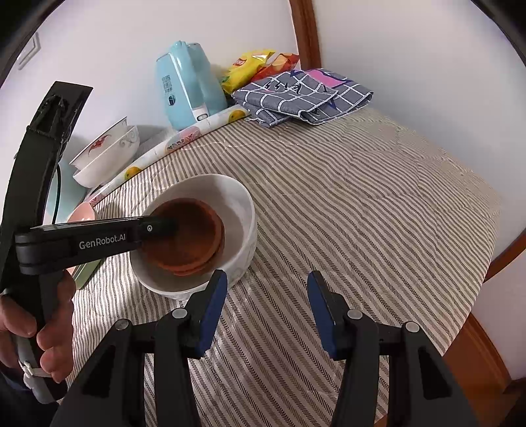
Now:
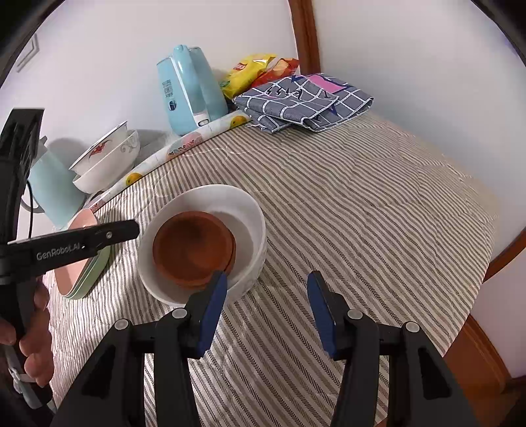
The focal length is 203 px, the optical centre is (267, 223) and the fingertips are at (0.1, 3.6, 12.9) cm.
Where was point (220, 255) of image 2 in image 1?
[209, 243]
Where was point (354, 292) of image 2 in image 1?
[349, 285]
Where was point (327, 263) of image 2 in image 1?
[321, 254]
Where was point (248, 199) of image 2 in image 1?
[241, 188]
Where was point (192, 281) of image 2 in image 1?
[180, 268]
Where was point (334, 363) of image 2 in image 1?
[328, 359]
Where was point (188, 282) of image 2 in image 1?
[176, 270]
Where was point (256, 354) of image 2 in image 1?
[246, 347]
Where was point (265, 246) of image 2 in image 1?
[256, 235]
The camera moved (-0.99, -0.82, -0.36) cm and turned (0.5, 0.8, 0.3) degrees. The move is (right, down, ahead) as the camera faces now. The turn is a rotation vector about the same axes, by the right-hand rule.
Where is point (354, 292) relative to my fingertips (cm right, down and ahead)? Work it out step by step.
Same point in image 1: (349, 285)
Lens distortion: too large to triangulate
Estimated depth ≈ 17.0 cm
Right of the camera ≈ 8.2 cm
Down from the camera ≈ 6.5 cm
From the fingertips = (right, down, depth) - fingertips = (8.2, 6.5, 17.0) - (0.1, 3.6, 12.9) = (8.1, 2.9, 4.1) cm
Between the fingers? no
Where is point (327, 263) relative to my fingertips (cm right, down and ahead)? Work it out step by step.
Same point in image 1: (321, 254)
Lens distortion: small
Corrected for the turn = (321, 254) rotated by (-0.5, -0.8, -0.3) degrees = (318, 255)
Shift in x = 318 - 327 = -9 px, too small to triangulate
Estimated depth ≈ 19.2 cm
Right of the camera ≈ 6.0 cm
Down from the camera ≈ 3.9 cm
From the fingertips = (right, down, depth) - fingertips = (6.0, 3.9, 19.2) - (0.1, 3.6, 12.9) = (5.9, 0.3, 6.3) cm
Between the fingers? no
